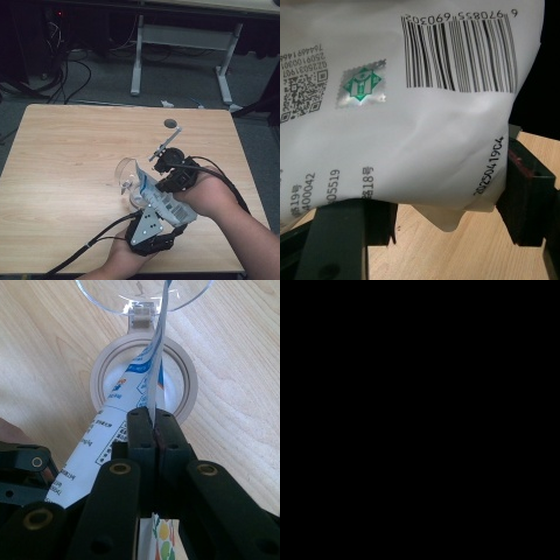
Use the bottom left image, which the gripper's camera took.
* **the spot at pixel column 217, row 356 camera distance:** 282 mm
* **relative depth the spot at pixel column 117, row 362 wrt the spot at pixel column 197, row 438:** -88 mm
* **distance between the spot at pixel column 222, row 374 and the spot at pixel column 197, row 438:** 75 mm
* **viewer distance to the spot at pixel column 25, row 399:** 271 mm
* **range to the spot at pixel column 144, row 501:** 82 mm
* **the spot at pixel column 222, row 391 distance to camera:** 280 mm
